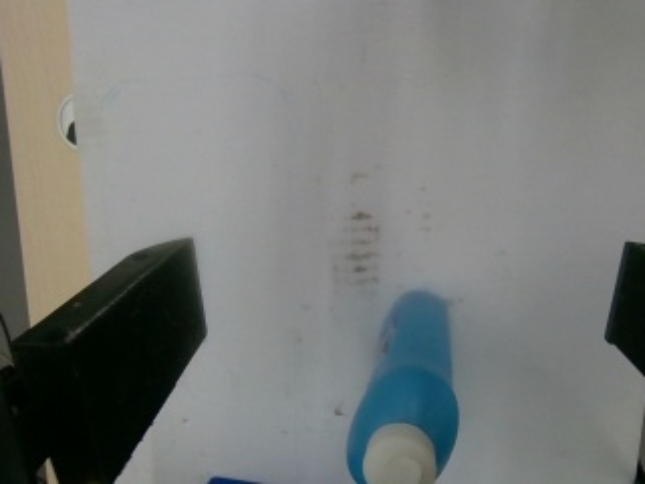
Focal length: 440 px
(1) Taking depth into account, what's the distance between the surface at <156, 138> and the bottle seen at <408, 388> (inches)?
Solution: 12.4 in.
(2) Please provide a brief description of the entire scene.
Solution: A blue bottle with a whitish cap is on a white surface marked with small brown stains. Dark gripper jaws appear at the left and right edges of the view. A strip of light wood is visible along the left side, and a small part of something blue shows at the bottom edge.
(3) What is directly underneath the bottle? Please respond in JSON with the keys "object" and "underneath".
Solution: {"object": "bottle", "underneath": "white surface"}
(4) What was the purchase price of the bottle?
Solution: The photo cannot show this.
